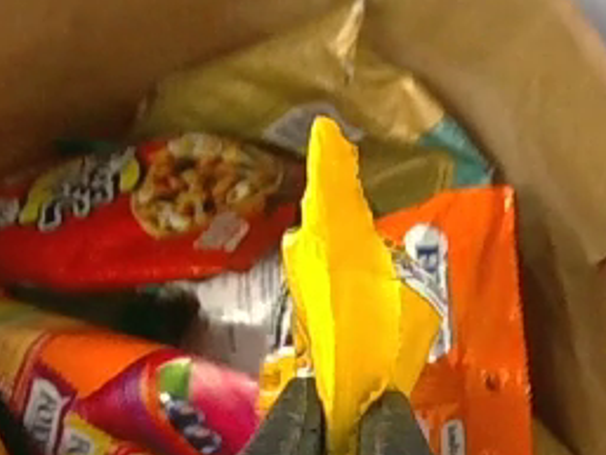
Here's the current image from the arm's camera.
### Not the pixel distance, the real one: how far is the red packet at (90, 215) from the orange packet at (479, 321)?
13.3 centimeters.

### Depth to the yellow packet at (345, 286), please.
13.9 centimeters.

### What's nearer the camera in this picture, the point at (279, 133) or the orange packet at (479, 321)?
The orange packet at (479, 321).

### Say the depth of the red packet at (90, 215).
31.1 centimeters.

